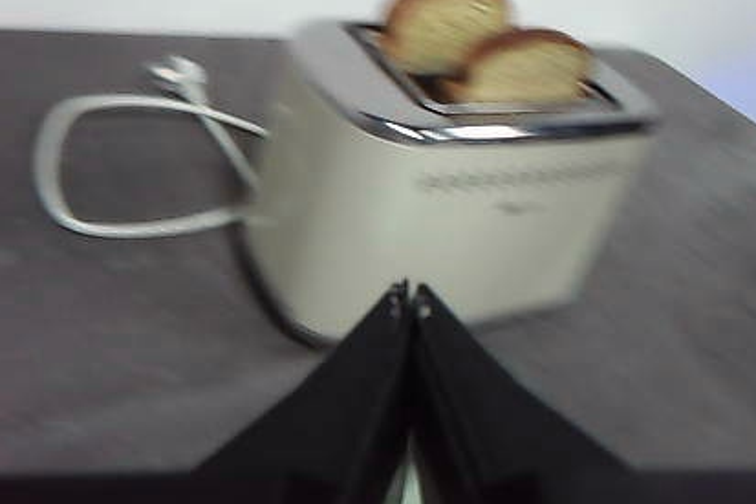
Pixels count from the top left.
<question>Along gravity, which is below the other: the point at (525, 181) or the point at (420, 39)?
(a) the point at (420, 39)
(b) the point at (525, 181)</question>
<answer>b</answer>
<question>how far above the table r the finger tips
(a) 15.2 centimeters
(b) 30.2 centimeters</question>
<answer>b</answer>
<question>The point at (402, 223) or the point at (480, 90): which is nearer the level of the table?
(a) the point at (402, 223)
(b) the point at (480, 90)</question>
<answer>a</answer>
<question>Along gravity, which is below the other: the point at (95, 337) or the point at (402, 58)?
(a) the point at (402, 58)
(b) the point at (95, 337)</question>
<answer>b</answer>
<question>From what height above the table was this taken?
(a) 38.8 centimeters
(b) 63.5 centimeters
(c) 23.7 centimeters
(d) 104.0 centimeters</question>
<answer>a</answer>
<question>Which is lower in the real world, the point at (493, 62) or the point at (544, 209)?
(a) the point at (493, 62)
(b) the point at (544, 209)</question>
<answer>b</answer>
